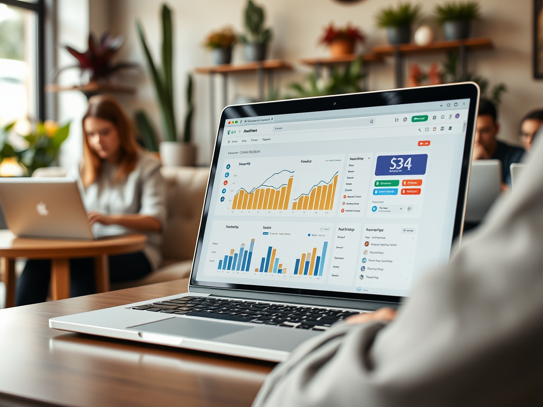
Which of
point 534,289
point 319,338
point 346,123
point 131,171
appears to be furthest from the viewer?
point 131,171

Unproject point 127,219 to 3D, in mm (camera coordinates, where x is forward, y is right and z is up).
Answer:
(2318, -615, -68)

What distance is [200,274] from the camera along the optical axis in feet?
2.58

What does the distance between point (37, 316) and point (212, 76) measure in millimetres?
4193

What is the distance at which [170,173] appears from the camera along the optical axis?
276 centimetres

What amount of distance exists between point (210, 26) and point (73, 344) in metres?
4.44

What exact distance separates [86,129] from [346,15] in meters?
2.48

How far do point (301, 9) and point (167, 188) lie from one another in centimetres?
235

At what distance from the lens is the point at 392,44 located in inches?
153

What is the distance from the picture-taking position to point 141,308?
26.4 inches

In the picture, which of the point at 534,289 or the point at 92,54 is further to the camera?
the point at 92,54

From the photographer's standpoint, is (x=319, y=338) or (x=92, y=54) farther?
(x=92, y=54)

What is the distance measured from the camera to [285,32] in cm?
441

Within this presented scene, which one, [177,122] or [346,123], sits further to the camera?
[177,122]

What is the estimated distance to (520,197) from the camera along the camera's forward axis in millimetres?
216

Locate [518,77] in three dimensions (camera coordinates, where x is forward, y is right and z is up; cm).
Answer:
(378, 172, 88)

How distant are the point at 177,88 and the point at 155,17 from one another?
2.28 feet

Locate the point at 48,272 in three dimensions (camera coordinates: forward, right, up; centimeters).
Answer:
(223, -92, -28)

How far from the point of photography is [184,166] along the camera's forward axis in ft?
14.5

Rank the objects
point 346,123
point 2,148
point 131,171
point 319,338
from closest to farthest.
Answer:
point 319,338
point 346,123
point 131,171
point 2,148

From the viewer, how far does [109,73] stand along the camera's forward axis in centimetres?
452

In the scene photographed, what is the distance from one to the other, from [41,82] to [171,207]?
278 centimetres

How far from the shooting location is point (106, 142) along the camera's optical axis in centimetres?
253
